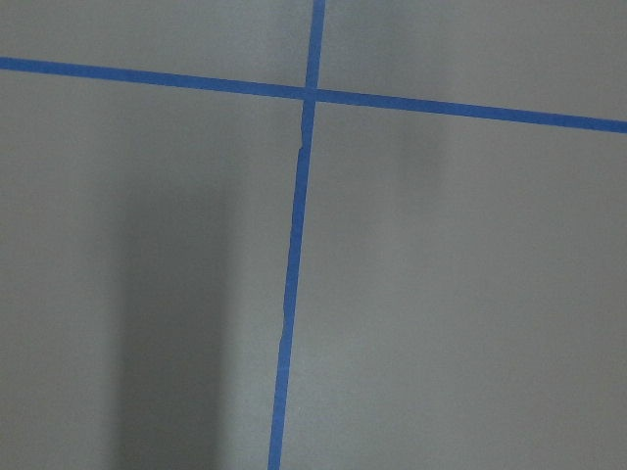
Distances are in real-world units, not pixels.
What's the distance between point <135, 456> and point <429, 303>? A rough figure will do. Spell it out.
Twenty-seven centimetres.

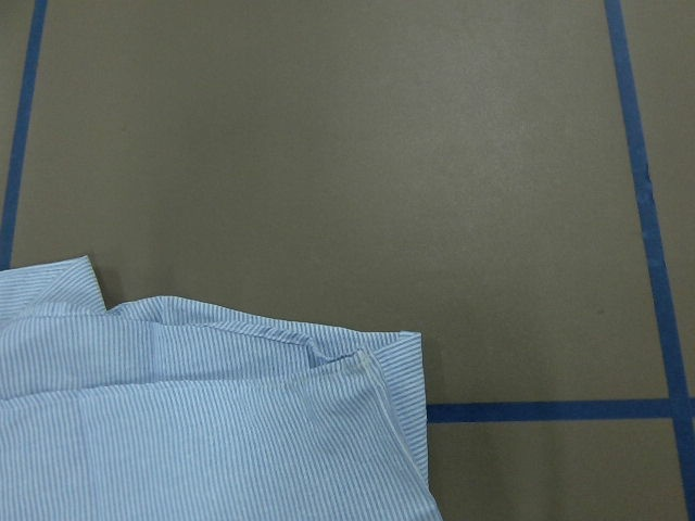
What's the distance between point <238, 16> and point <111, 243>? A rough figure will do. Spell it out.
Eighteen centimetres.

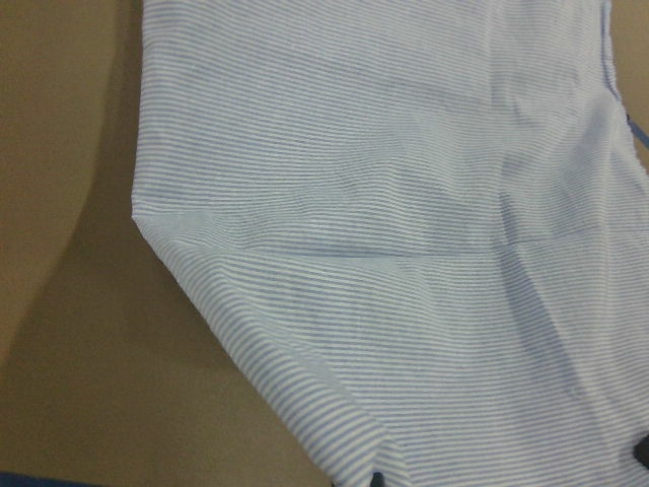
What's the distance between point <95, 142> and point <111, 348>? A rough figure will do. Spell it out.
Ten centimetres.

